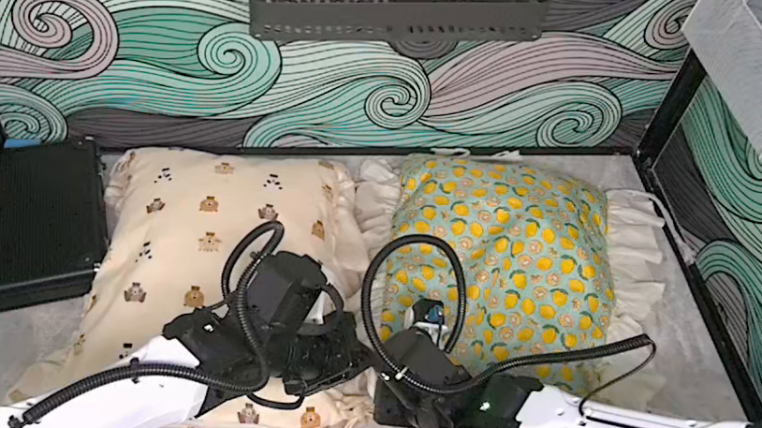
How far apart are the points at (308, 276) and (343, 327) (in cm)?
9.8
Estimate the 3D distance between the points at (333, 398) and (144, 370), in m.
0.418
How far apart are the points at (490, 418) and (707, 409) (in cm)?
50.5
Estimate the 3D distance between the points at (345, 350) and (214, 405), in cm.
16.5
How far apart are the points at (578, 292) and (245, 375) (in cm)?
56.5
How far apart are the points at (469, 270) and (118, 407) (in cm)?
59.9
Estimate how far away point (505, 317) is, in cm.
95.8
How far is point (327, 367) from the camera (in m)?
0.711
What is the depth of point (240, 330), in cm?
62.5
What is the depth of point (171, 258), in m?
0.926
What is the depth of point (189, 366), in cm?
56.6
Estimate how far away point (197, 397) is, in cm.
56.3
